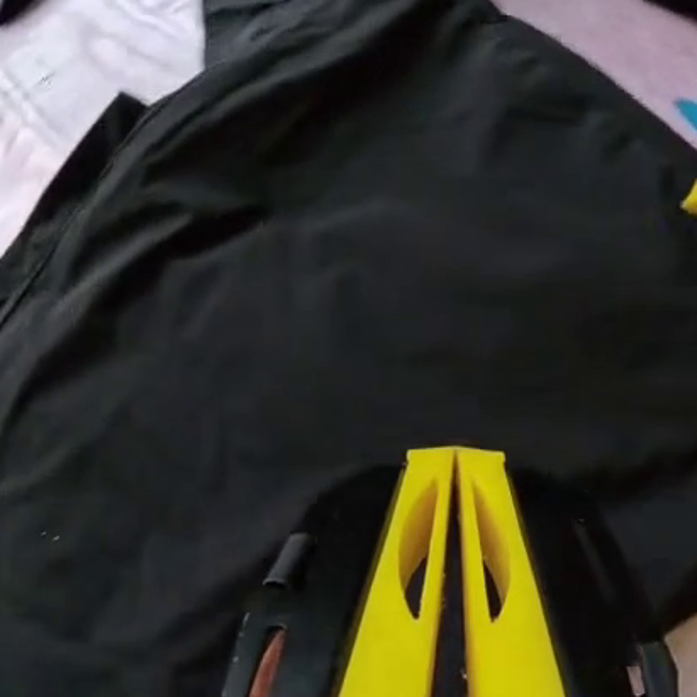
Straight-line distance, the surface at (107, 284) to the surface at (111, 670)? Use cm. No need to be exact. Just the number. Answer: 23
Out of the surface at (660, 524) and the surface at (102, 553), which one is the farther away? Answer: surface at (102, 553)
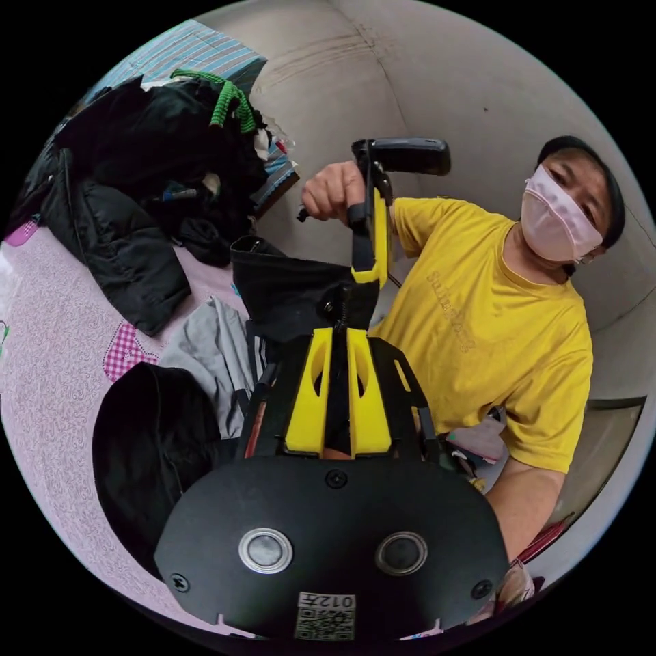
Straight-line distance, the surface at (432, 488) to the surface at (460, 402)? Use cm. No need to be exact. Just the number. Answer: 36
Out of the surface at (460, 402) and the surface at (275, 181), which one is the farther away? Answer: surface at (275, 181)
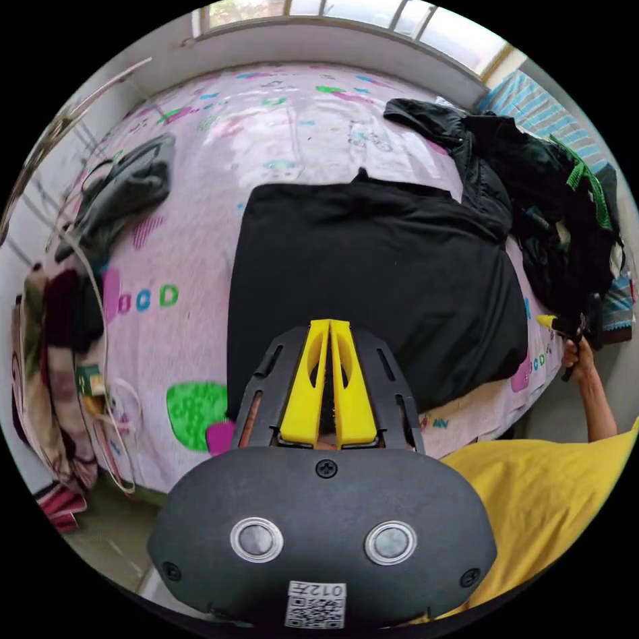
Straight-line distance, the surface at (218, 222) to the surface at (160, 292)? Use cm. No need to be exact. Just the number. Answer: 16
